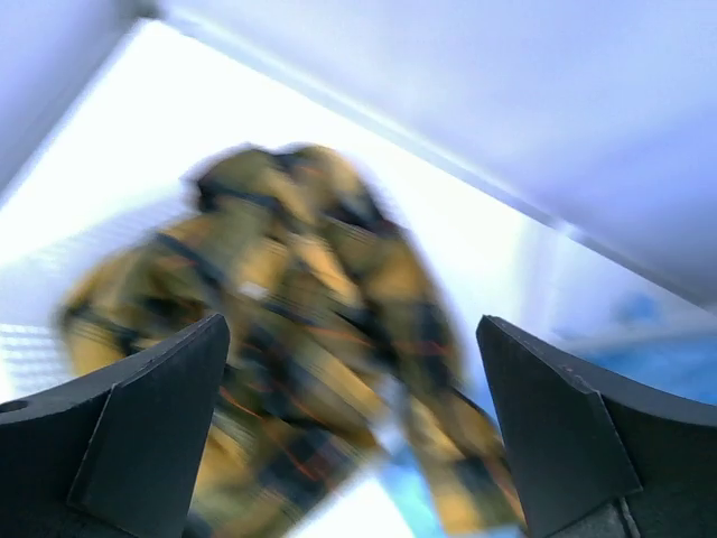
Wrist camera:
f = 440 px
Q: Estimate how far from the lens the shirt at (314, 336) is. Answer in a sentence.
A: The camera sees the shirt at (314, 336) at a depth of 13.5 inches.
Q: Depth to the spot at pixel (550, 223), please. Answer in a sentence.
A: The spot at pixel (550, 223) has a depth from the camera of 24.0 inches.
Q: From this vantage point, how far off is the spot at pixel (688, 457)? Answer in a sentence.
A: The range from the camera to the spot at pixel (688, 457) is 2.3 inches.
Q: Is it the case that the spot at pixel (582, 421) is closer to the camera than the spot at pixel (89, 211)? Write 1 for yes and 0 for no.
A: 1
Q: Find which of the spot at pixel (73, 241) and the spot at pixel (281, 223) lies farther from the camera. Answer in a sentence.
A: Out of the spot at pixel (73, 241) and the spot at pixel (281, 223), the one further from the camera is the spot at pixel (73, 241).
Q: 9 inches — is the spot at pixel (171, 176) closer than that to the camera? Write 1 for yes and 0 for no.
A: 0
